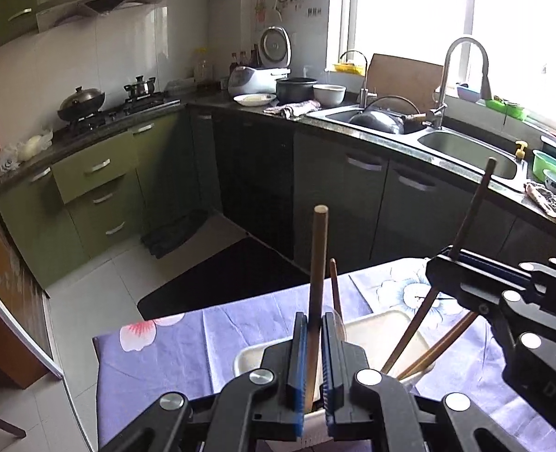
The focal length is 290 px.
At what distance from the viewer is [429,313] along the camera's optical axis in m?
0.383

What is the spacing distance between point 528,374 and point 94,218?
1.796m

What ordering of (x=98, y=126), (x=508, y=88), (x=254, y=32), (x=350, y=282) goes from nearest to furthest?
(x=350, y=282) → (x=508, y=88) → (x=98, y=126) → (x=254, y=32)

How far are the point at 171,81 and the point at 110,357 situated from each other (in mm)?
2095

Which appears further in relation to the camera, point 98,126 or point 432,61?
point 98,126

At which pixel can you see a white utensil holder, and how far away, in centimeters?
(380,326), 21.0 centimeters

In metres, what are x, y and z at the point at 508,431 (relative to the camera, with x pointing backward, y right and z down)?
(-0.198, 0.288, 0.258)

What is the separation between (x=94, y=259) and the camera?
153.5 cm

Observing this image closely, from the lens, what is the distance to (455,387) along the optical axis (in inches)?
10.83

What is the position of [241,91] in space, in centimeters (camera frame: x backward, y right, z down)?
(-134.9, -19.9, -69.0)

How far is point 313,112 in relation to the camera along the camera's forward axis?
1.088 m

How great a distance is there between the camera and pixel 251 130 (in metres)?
1.218

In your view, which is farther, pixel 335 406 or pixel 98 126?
pixel 98 126

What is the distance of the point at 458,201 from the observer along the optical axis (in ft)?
2.151

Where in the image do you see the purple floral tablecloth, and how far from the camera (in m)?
(167,357), 0.348 m

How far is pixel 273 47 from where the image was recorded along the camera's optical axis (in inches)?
55.70

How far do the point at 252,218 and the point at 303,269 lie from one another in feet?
1.296

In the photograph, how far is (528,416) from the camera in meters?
0.203

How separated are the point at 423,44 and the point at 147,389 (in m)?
1.615

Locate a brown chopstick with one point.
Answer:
(317,273)
